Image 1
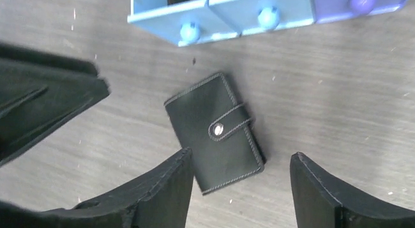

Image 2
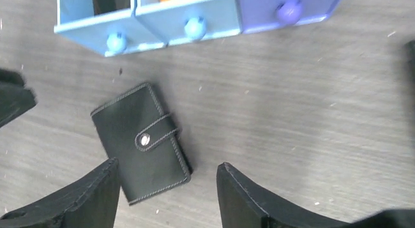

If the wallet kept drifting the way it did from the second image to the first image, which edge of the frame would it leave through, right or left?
right

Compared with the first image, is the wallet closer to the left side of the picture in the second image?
yes

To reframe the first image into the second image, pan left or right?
right

